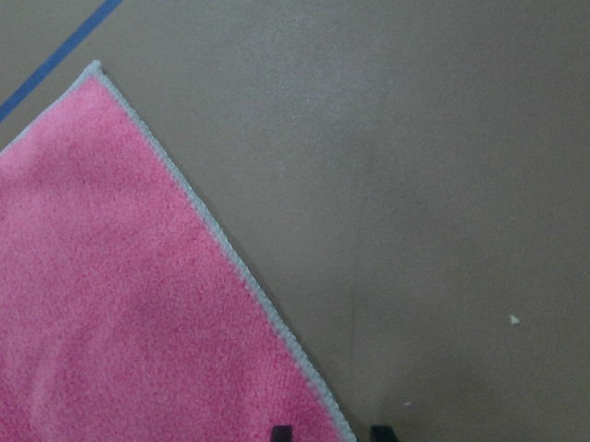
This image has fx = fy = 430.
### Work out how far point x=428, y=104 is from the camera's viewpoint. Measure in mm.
About 184 mm

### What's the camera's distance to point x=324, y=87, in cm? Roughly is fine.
About 20 cm

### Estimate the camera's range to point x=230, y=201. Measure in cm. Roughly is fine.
About 20 cm

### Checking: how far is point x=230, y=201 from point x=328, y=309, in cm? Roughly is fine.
About 7 cm

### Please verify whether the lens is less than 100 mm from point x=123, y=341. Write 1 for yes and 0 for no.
0

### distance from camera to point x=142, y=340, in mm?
About 191 mm

